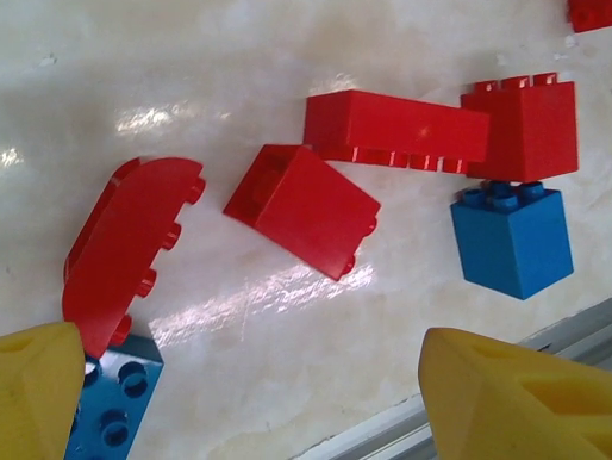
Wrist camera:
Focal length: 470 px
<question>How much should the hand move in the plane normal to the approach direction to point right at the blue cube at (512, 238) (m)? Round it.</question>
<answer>Go 0.11 meters right and 0.03 meters down.</answer>
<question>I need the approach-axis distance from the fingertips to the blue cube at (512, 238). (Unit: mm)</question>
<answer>About 90 millimeters, forward only.</answer>
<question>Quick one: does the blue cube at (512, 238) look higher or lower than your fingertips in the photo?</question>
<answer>In the photo, the blue cube at (512, 238) appears higher than the fingertips.</answer>
